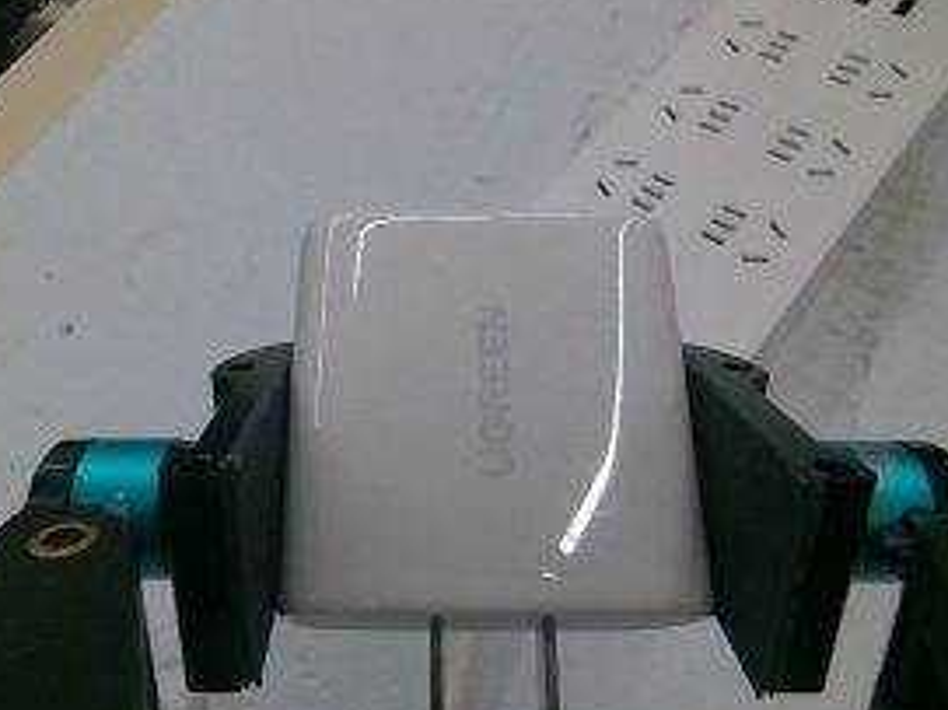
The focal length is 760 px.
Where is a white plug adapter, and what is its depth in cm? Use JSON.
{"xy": [498, 508], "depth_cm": 9.1}
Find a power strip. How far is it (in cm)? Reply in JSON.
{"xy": [753, 141], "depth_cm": 25.2}
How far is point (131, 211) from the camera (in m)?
0.327
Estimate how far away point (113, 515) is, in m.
0.076
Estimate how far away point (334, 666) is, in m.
0.218
